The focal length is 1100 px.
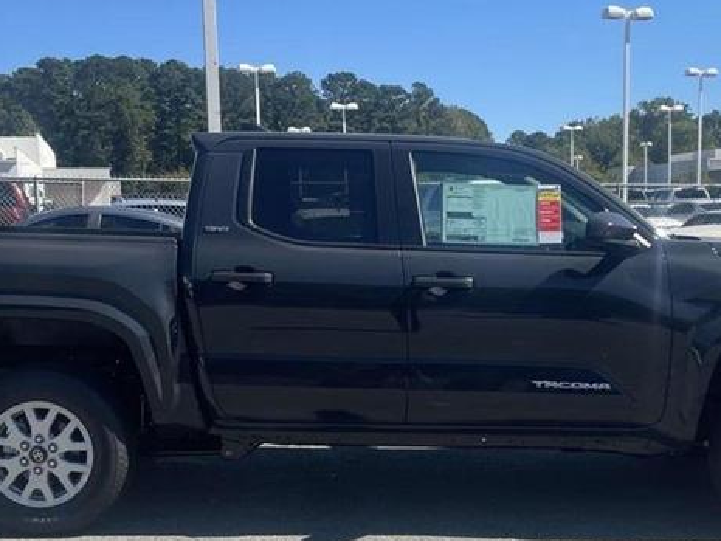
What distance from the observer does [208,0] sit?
13.4m

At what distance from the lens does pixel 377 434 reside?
553 centimetres

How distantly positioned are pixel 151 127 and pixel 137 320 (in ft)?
170

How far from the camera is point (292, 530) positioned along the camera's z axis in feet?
18.4

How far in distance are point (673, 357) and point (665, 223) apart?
44.6ft

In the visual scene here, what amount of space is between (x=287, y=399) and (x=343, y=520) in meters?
0.79

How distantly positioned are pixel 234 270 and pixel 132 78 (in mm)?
74239

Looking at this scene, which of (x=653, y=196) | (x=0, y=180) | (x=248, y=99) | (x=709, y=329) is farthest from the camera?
(x=653, y=196)

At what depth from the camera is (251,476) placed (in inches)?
263

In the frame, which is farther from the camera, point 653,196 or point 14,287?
point 653,196

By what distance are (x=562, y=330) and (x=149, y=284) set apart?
204cm

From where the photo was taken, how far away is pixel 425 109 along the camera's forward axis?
116 ft

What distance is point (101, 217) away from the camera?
42.1 feet

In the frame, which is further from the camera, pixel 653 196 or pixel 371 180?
pixel 653 196

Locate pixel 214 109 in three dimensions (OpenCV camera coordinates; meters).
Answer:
(-1.68, -1.86, 12.94)

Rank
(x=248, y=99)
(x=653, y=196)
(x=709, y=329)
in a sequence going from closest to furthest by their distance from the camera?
(x=709, y=329)
(x=248, y=99)
(x=653, y=196)

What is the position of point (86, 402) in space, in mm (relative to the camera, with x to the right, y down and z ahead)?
(-1363, 658, 5494)

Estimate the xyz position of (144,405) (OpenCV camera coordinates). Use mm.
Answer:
(-1130, 711, 5786)

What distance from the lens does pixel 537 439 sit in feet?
17.9

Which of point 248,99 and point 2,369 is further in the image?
point 248,99

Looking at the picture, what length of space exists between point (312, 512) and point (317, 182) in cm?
178

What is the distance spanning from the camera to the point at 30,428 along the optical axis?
5538 millimetres

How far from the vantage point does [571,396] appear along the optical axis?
212 inches
